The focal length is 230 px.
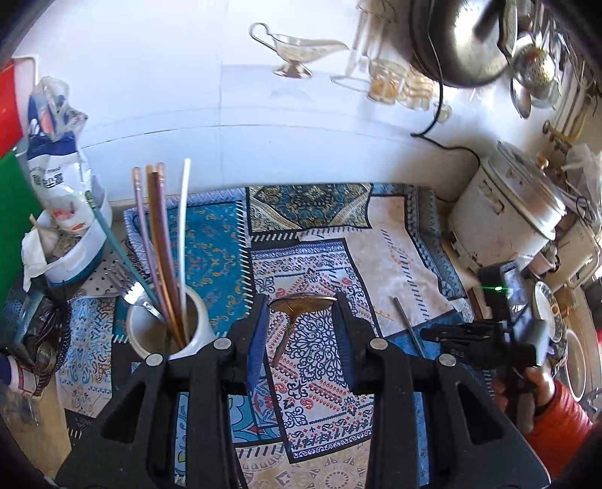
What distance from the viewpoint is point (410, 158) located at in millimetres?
410

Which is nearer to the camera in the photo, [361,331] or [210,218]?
[361,331]

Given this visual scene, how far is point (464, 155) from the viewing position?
41.4 centimetres

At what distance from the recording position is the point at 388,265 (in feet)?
1.32

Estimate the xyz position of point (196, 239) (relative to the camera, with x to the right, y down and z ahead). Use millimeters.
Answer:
(-182, -6, 372)

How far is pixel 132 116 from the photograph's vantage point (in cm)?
23.8

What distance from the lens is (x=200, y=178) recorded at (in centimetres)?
36.1

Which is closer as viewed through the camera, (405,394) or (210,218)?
(405,394)

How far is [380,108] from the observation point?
0.32 meters

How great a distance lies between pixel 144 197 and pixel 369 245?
0.43 m

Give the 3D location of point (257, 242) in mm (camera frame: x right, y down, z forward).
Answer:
(-75, 0, 391)

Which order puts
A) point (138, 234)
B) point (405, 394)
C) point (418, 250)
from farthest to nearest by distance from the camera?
point (418, 250) > point (138, 234) > point (405, 394)

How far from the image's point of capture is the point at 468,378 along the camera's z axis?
0.05 metres

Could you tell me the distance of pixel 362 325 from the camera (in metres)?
0.09

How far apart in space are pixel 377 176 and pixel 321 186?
0.401 ft

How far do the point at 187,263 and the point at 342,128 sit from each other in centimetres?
33.2

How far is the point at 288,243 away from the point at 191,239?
0.17 meters

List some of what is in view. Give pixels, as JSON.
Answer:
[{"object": "bronze spoon", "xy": [301, 305]}]
